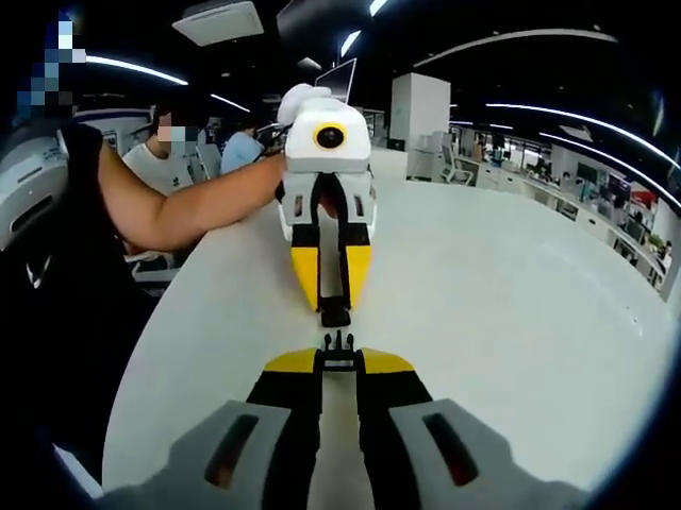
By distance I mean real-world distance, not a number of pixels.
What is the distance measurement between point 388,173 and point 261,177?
77.40 inches

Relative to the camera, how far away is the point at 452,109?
14.354 feet

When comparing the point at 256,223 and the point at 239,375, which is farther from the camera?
the point at 256,223

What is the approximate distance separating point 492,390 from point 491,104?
5.840 metres

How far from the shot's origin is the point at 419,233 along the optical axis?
1.140ft

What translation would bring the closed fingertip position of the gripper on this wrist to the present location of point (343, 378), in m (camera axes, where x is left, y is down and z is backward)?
(0.009, 0.024, -0.003)

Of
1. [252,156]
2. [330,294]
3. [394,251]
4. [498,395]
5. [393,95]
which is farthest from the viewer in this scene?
[393,95]

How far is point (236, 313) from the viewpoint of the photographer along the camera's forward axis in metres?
0.173

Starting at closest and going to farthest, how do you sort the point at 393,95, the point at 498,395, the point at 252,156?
1. the point at 498,395
2. the point at 252,156
3. the point at 393,95

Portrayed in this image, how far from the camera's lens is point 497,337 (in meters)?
0.157

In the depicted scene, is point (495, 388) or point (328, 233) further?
point (328, 233)

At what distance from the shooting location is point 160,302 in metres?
0.170

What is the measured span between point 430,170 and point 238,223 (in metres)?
4.789

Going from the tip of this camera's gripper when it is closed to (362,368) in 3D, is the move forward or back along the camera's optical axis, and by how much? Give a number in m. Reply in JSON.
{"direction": "back", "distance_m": 0.033}

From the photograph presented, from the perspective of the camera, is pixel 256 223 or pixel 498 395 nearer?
pixel 498 395

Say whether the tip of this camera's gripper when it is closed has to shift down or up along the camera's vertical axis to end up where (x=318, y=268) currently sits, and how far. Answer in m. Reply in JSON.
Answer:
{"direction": "up", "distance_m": 0.046}

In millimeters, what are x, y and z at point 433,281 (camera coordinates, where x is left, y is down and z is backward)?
(-104, 27, -233)

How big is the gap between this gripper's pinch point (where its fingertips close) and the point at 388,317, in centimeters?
6.3

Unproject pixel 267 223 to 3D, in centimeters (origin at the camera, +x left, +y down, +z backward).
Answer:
(11.5, -5.3, -34.8)

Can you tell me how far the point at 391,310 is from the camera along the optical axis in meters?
0.190

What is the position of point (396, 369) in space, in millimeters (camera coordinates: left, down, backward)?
(-26, 51, -90)

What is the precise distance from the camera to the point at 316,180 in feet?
0.657

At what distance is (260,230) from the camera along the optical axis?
325mm

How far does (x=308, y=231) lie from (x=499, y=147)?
5725mm

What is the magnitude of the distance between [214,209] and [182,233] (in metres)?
0.072

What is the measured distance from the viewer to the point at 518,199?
2.253ft

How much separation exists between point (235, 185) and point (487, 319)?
0.360 metres
